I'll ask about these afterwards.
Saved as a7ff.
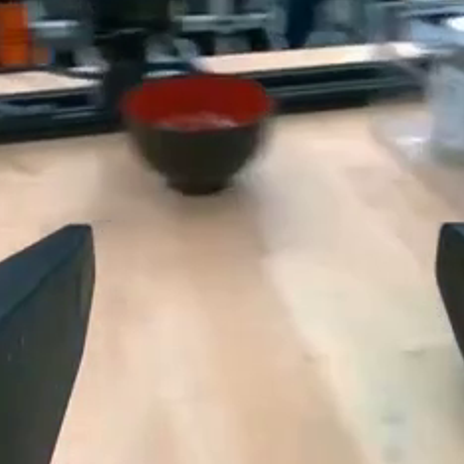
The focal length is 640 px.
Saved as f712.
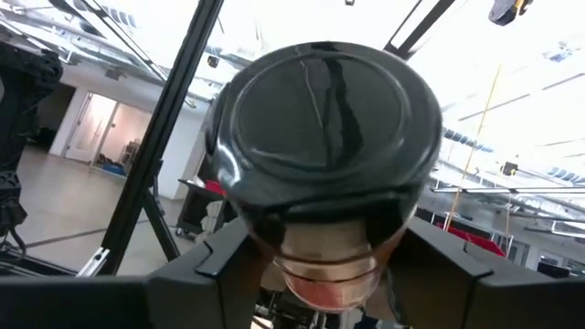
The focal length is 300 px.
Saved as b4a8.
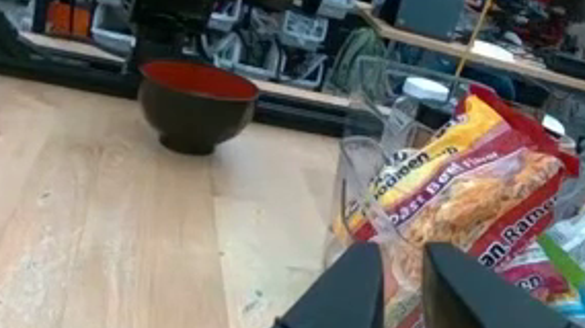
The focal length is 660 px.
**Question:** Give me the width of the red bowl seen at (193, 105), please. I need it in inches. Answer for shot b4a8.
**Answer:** ~4.1 inches

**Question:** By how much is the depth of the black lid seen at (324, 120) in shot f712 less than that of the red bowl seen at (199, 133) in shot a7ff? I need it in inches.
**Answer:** 14.5 inches

